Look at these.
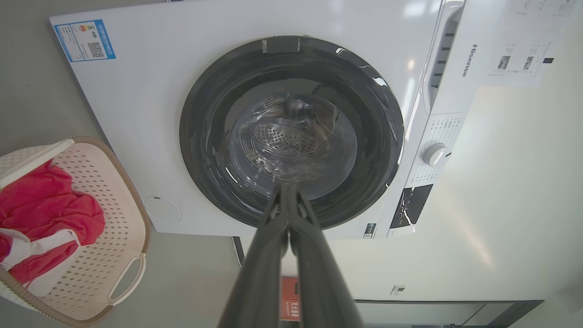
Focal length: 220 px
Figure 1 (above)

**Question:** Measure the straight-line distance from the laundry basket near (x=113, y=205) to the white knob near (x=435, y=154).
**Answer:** around 77.7 cm

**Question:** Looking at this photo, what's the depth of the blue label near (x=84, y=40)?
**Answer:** around 43.6 cm

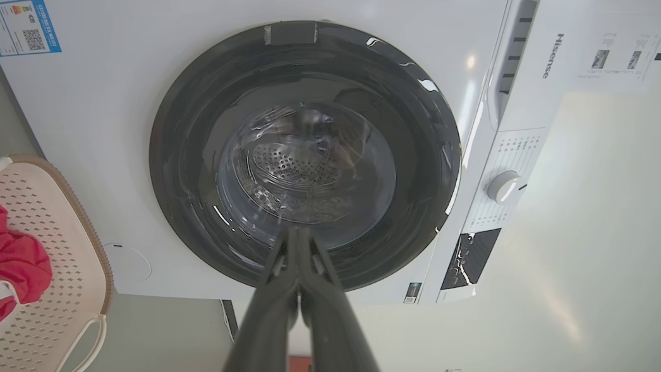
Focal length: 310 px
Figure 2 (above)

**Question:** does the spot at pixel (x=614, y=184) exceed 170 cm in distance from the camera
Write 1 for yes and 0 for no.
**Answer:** 0

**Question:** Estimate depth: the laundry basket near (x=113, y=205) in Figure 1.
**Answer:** around 49.6 cm

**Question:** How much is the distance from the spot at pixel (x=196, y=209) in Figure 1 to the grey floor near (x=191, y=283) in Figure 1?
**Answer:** around 56.6 cm

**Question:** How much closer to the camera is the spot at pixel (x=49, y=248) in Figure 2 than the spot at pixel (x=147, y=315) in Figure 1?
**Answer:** 26.8 cm

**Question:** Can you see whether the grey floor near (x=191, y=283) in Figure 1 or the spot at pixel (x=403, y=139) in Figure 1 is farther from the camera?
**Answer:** the grey floor near (x=191, y=283) in Figure 1

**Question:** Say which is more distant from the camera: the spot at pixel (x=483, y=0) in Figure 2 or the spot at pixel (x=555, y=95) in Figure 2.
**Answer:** the spot at pixel (x=555, y=95) in Figure 2

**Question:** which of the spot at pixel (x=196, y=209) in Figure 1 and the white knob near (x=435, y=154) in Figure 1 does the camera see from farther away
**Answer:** the spot at pixel (x=196, y=209) in Figure 1

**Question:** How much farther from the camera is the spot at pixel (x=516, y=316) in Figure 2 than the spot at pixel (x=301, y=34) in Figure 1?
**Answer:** 72.3 cm

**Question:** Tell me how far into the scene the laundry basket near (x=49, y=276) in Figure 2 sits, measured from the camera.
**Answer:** around 44.7 cm

